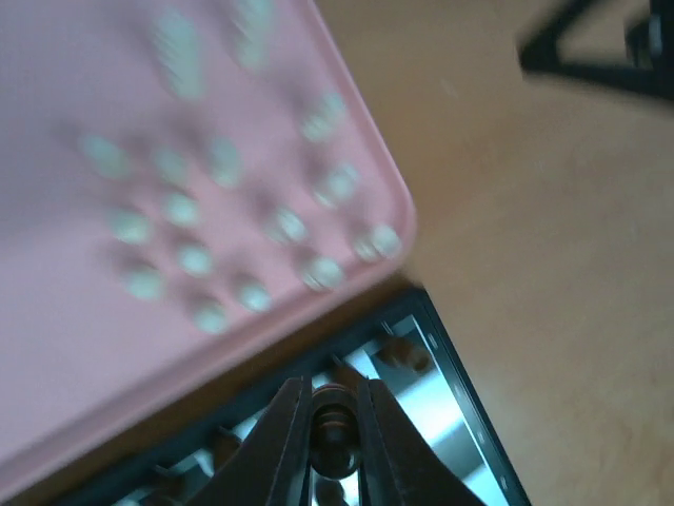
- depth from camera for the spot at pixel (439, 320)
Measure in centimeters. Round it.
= 23
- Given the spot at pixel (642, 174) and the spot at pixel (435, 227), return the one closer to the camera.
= spot at pixel (435, 227)
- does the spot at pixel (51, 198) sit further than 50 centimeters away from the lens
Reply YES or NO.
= NO
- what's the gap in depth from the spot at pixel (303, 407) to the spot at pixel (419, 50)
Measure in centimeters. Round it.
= 16
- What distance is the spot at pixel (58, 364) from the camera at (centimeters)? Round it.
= 19
